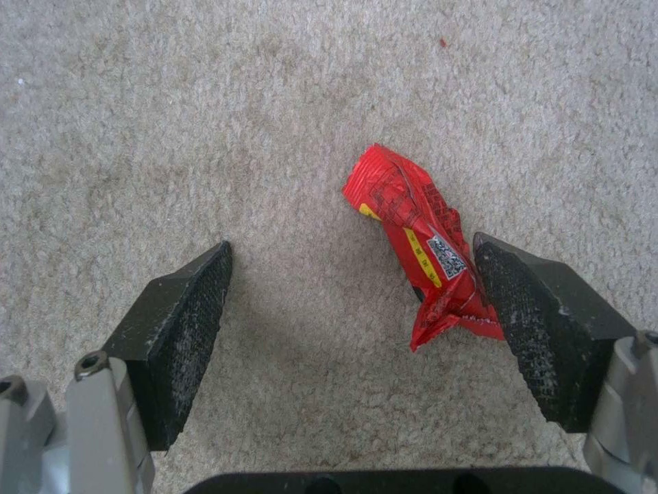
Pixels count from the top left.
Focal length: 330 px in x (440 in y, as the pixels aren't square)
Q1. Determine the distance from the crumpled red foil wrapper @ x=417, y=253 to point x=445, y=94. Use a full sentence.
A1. A string stretched from the crumpled red foil wrapper @ x=417, y=253 to point x=445, y=94 would measure 0.061 meters.

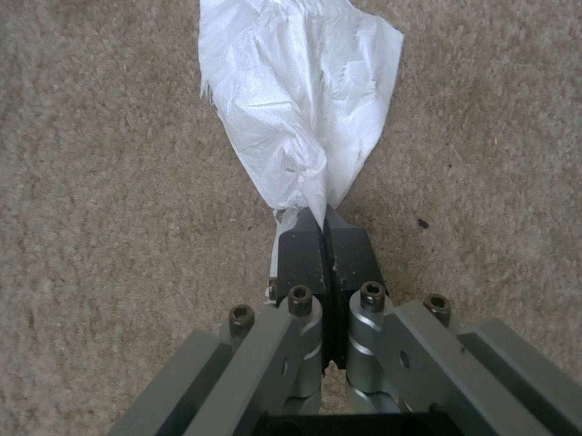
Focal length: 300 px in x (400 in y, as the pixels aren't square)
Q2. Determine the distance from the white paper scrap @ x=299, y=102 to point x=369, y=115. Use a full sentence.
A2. A string stretched from the white paper scrap @ x=299, y=102 to point x=369, y=115 would measure 0.033 meters.

